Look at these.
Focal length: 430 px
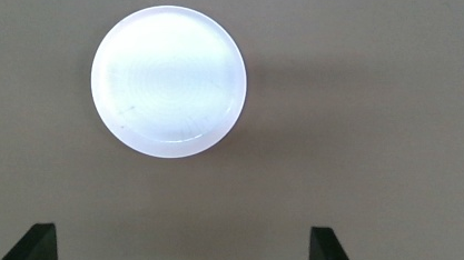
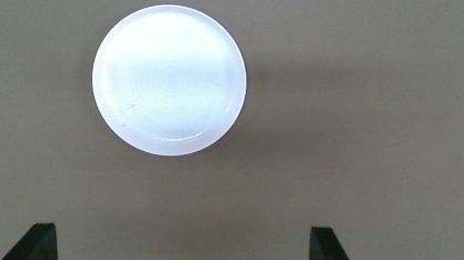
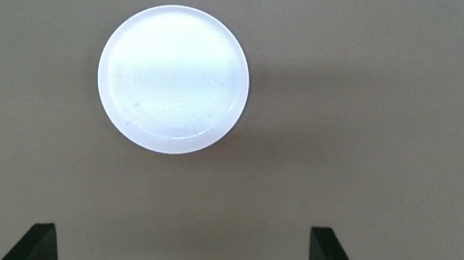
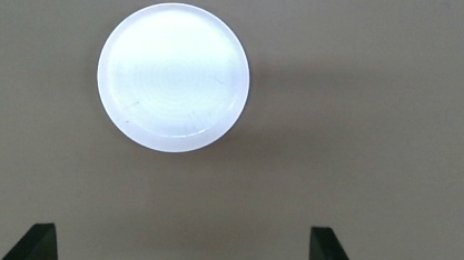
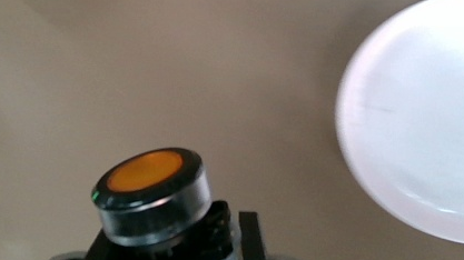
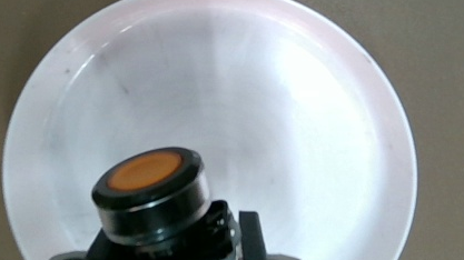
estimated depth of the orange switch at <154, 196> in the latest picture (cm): 12.1
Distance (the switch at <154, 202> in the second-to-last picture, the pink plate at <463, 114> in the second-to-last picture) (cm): 27.2
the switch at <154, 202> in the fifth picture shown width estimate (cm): 3.3
